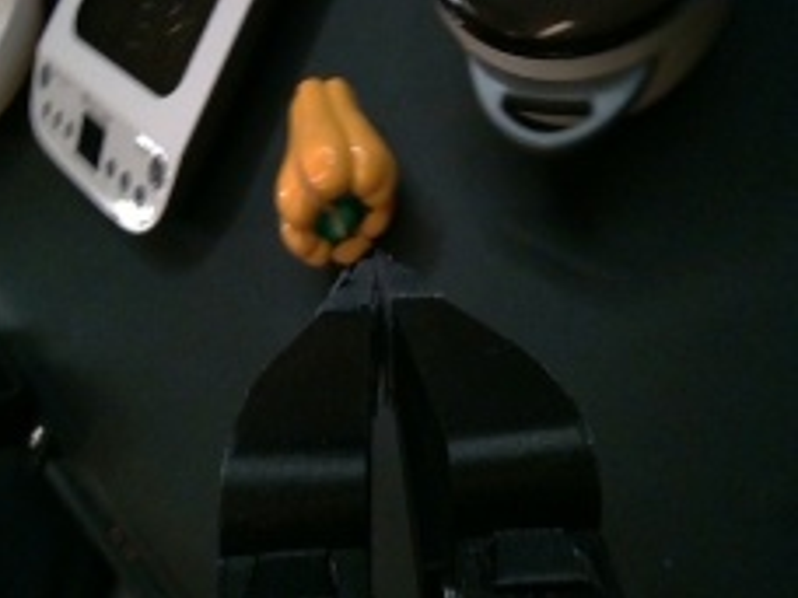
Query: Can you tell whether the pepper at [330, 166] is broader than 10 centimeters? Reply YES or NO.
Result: NO
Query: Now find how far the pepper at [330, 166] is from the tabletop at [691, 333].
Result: 13.7 centimeters
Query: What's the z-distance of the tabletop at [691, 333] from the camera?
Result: 18.9 centimeters
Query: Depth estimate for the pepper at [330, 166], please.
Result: 21.7 centimeters
